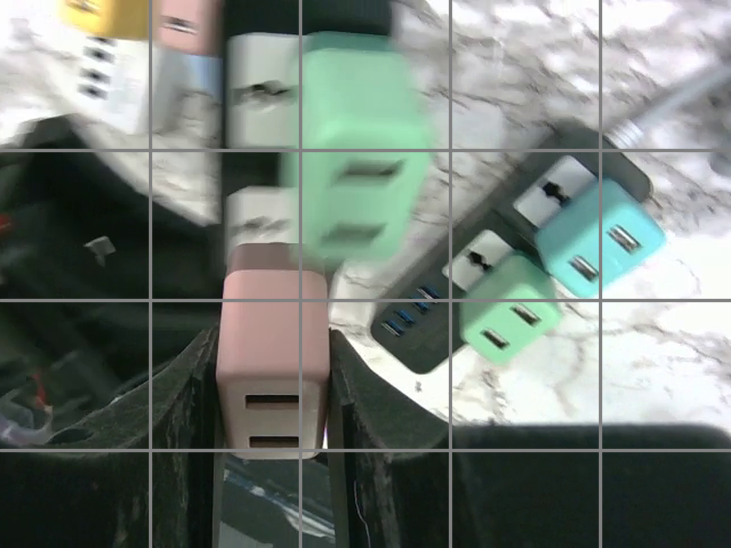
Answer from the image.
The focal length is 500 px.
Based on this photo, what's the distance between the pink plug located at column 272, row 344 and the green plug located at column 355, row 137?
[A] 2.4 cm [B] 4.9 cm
B
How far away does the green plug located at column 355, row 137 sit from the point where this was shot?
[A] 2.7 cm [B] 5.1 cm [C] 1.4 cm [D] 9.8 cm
D
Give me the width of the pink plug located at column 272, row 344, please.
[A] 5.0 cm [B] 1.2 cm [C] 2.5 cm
C
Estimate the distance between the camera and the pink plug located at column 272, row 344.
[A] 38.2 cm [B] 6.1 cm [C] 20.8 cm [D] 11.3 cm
D
